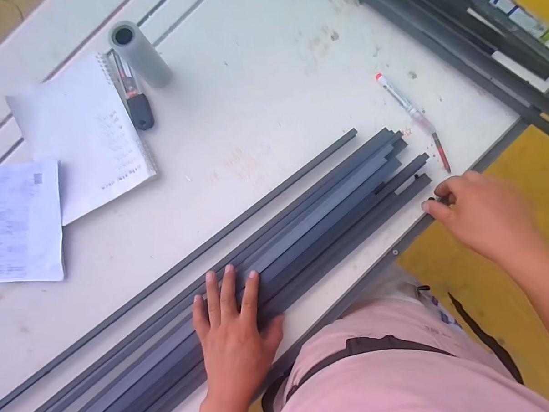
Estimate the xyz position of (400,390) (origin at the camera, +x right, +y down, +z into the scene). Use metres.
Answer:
(0.117, 0.171, 0.252)

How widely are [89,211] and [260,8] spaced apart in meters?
0.462

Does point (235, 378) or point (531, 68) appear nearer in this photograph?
point (235, 378)

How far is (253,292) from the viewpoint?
1.258 feet

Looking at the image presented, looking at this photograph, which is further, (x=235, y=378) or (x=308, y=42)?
(x=308, y=42)

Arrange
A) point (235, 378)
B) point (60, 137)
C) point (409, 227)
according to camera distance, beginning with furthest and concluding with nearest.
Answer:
point (60, 137) > point (409, 227) > point (235, 378)

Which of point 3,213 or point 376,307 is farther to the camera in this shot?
point 3,213

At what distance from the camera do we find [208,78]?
0.485 meters

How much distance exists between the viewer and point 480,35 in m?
0.446

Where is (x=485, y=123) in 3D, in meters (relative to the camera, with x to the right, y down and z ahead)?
(0.342, -0.134, 0.439)

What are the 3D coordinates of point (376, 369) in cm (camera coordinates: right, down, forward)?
(10.5, 16.8, 27.9)

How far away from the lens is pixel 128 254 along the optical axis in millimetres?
470

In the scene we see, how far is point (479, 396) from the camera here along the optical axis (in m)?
0.248

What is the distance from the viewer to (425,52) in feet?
1.487

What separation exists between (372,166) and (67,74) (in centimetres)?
57.3

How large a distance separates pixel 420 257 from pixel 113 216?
1.294 m

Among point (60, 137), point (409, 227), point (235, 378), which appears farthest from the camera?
point (60, 137)

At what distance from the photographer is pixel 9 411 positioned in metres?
0.456

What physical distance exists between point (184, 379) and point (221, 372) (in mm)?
121

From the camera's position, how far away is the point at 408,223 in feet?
1.429

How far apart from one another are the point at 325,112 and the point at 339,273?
271mm

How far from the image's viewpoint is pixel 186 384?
43.2 centimetres

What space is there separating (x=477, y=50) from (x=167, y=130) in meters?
0.535
